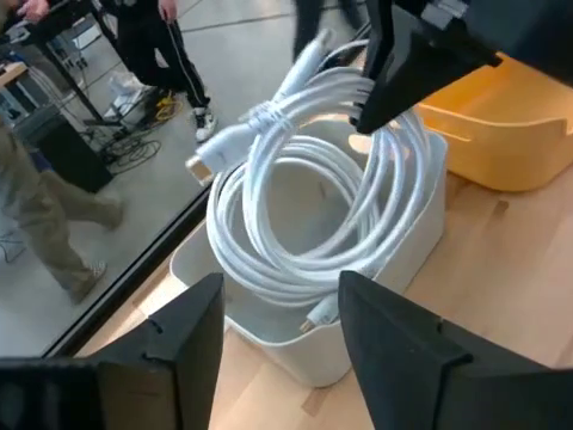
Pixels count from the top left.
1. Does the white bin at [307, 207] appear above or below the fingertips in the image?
above
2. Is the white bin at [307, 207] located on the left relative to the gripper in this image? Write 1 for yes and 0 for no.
0
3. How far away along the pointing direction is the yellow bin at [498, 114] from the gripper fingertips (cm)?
about 29.8 cm
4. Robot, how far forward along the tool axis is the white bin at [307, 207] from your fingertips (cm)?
about 26.8 cm
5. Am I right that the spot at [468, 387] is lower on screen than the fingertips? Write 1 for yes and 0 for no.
1
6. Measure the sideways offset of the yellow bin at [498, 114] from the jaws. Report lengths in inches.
right 9.5 in
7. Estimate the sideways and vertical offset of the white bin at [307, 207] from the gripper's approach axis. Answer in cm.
right 5.0 cm, down 6.5 cm
